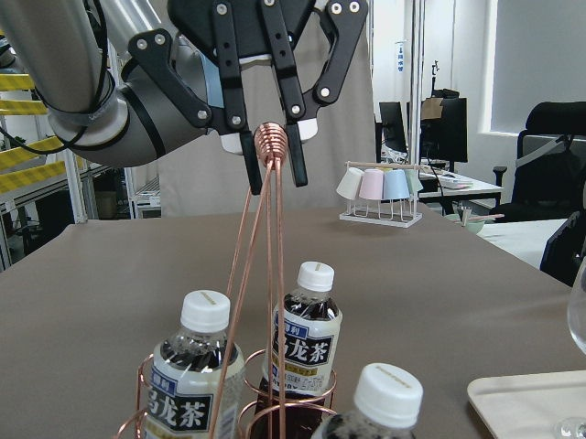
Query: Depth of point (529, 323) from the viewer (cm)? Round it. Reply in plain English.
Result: As far as I can tell, point (529, 323) is 67 centimeters from the camera.
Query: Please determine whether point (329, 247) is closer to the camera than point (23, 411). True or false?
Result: false
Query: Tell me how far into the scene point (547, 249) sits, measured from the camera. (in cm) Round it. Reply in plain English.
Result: The picture puts point (547, 249) at a depth of 92 centimeters.
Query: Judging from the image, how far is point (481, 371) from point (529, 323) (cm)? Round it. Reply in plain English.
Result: The Euclidean distance from point (481, 371) to point (529, 323) measures 18 centimeters.
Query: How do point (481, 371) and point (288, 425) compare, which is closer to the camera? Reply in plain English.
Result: Of point (288, 425) and point (481, 371), the one nearer the lens is point (288, 425).
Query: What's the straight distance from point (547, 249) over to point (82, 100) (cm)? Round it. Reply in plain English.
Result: The 3D distance between point (547, 249) and point (82, 100) comes to 93 centimeters.
